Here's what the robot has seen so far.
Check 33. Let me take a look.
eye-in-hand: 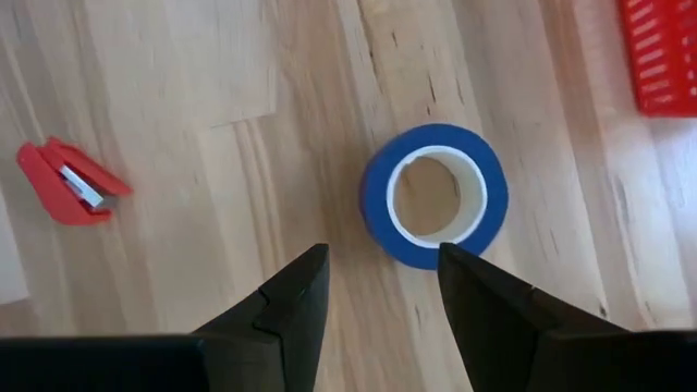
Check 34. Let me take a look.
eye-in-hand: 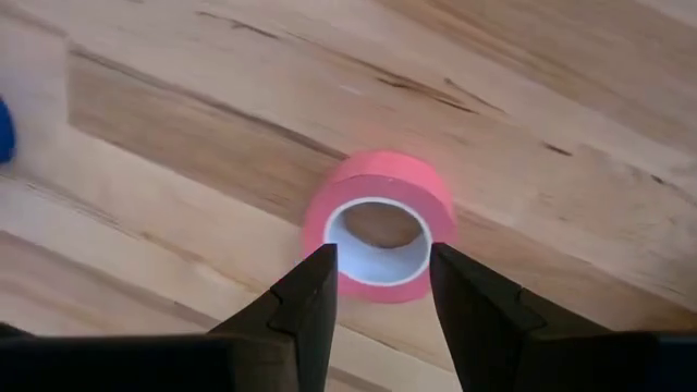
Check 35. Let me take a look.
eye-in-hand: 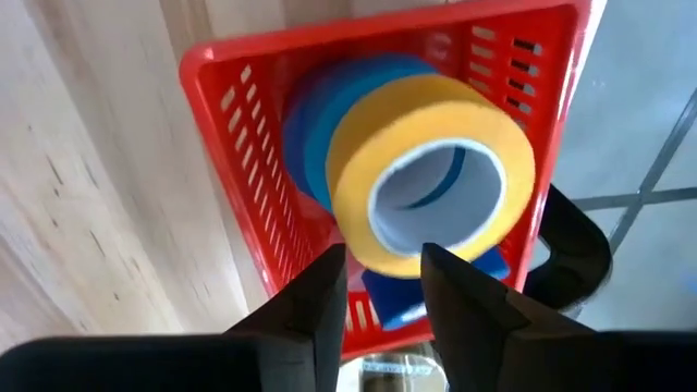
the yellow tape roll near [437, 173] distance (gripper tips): 33mm
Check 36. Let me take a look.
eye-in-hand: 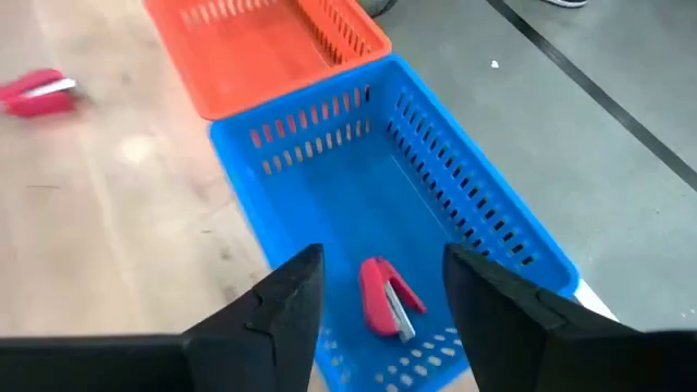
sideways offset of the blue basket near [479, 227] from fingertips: Right 55mm
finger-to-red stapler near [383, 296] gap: 74mm
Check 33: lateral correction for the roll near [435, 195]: Right
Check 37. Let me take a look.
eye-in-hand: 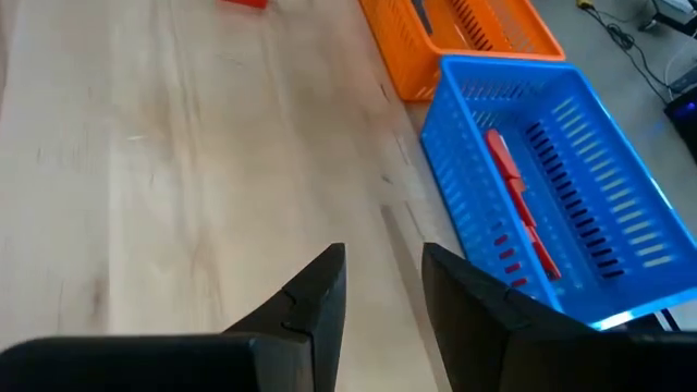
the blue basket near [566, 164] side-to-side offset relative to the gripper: Right 134mm
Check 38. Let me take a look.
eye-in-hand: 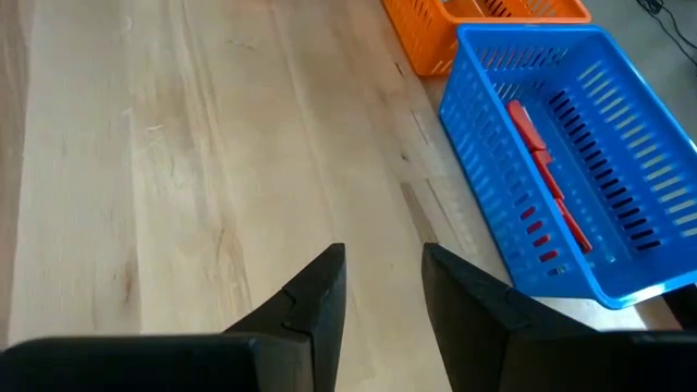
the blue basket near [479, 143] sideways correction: Right 57mm
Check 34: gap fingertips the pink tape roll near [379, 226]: 53mm
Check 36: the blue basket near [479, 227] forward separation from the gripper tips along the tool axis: 76mm
